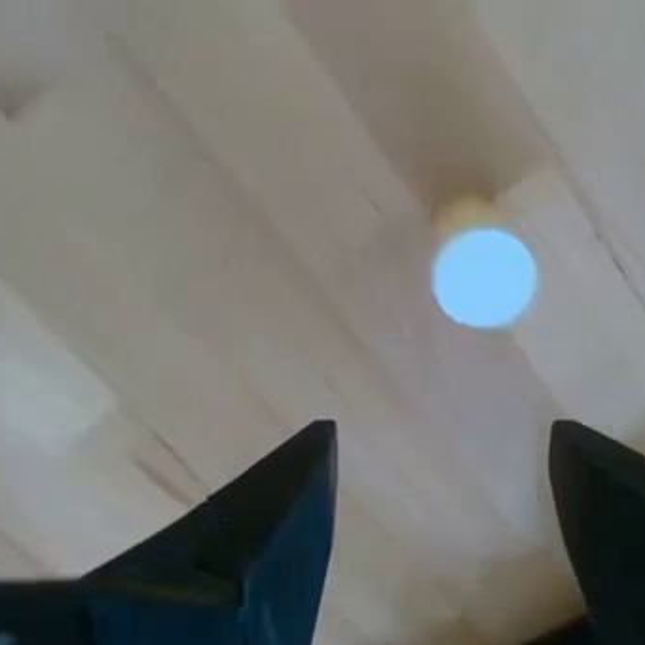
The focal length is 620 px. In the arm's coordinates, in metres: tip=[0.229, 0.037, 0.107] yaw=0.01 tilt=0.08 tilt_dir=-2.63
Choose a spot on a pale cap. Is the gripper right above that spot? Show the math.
Pale cap: at (484, 277)
Spot straight below the gripper: (450, 326)
Gap right in the image ≈ 0.008 m
Gap up in the image ≈ 0.014 m
Image right, in the arm's axes = (cos(yaw), sin(yaw)) = (cos(0.01), sin(0.01)) = (1.000, 0.010)
Image up, in the arm's axes = (-sin(yaw), cos(yaw)) = (-0.010, 1.000)
Move = gap right · image right + gap up · image up = 0.008 · (1.000, 0.010) + 0.014 · (-0.010, 1.000) = (0.008, 0.014) m
New position = tip + move = (0.229, 0.037) + (0.008, 0.014) = (0.237, 0.051) m
Length of the move = √(0.008² + 0.014²) = 0.016 m
Lined up (within 0.02 m)? 0.016 < 0.02, so yes
